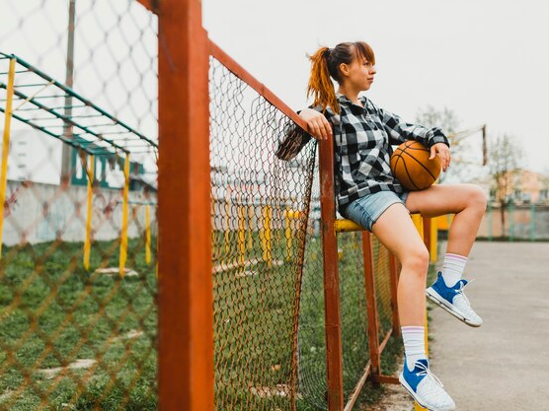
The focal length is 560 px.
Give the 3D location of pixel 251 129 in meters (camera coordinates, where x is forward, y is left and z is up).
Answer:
(2.08, 0.09, 0.28)

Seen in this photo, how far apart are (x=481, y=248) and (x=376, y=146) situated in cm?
1878

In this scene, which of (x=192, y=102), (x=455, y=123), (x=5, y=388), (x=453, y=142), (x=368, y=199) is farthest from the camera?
(x=455, y=123)

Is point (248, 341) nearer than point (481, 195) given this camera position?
Yes

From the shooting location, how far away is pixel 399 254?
2455 mm

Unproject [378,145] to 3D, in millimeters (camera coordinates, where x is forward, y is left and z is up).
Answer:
(2844, -534, 309)

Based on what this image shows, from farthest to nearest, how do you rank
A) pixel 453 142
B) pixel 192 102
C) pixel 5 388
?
1. pixel 453 142
2. pixel 5 388
3. pixel 192 102

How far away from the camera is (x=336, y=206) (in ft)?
9.34

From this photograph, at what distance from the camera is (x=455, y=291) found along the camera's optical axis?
269cm

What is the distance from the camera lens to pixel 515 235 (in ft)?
102

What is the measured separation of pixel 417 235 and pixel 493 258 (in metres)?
13.1

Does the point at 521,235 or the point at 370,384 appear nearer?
the point at 370,384

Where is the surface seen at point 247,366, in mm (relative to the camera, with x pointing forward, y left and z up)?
(2282, 111, -661)

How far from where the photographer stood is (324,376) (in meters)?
3.91

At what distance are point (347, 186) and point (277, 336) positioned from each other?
32.1 inches

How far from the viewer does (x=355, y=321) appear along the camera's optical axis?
5.05m

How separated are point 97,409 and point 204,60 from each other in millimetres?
2323

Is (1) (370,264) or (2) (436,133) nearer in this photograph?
(2) (436,133)

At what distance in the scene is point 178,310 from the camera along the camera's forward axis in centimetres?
114

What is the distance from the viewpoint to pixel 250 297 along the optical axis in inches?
89.1

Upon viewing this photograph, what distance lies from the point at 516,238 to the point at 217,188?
105ft

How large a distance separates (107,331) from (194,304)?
481cm

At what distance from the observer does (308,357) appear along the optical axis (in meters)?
4.06
